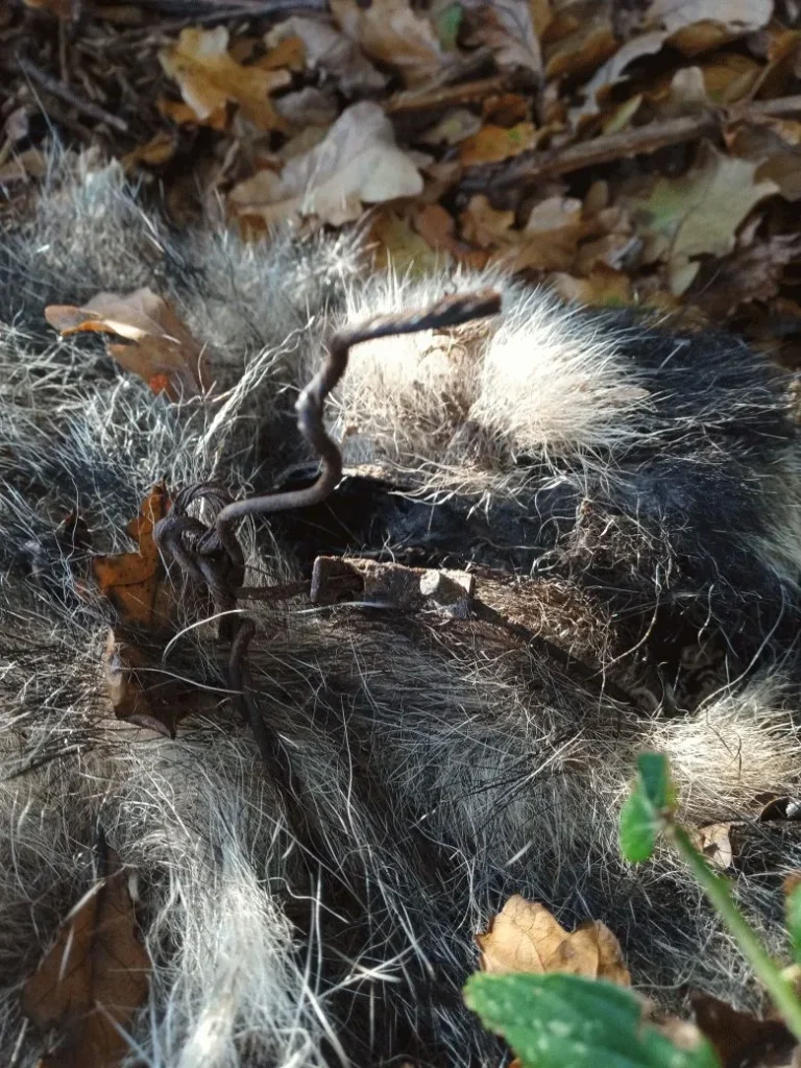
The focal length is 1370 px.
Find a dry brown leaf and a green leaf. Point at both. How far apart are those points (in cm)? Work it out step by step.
Dry brown leaf: at (335, 173), depth: about 65.4 cm
Green leaf: at (647, 807), depth: about 33.9 cm
Gap in the image plane: about 25.6 cm
Depth gap = 65.4 - 33.9 = 31.5 cm
Distance = sqrt(gap in the image plane^2 + depth gap^2) = sqrt(25.6^2 + 31.5^2) = 40.6 cm
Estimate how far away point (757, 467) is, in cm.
46.6
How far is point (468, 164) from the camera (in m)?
0.668
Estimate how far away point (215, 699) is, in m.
0.434
